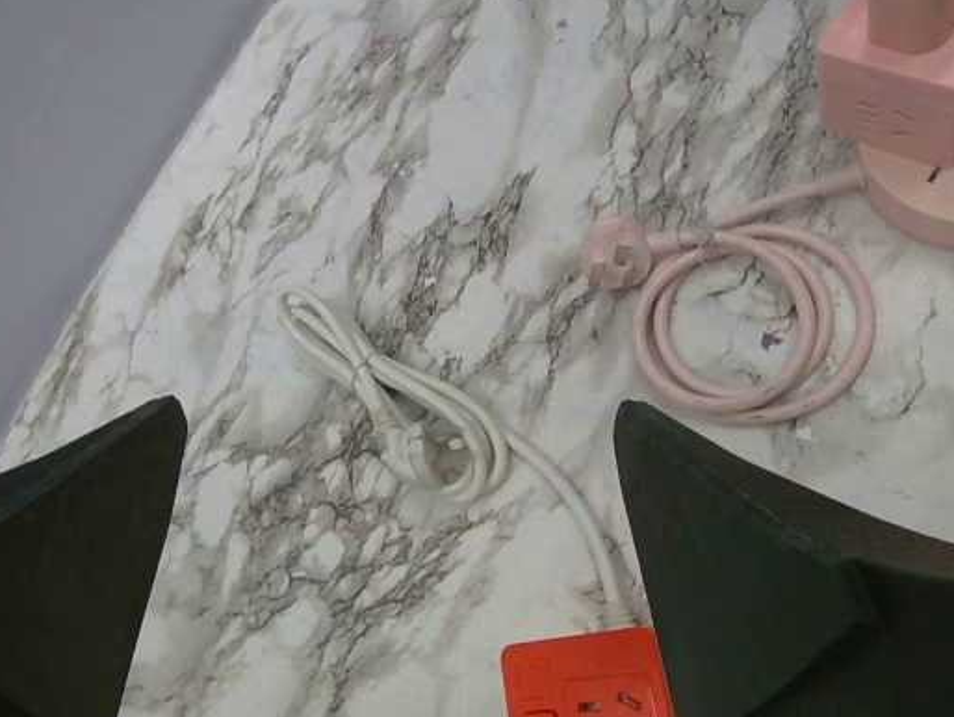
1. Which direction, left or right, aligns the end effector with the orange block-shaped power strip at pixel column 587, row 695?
right
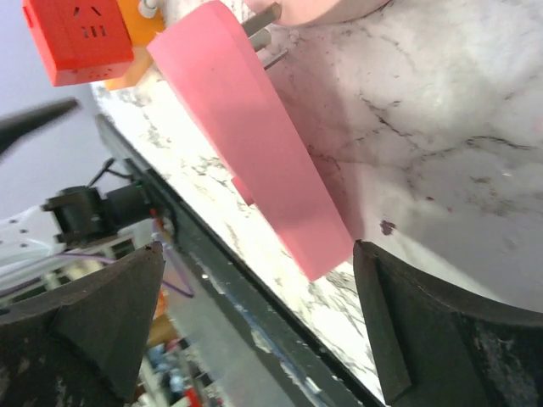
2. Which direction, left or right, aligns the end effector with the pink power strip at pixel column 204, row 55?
left
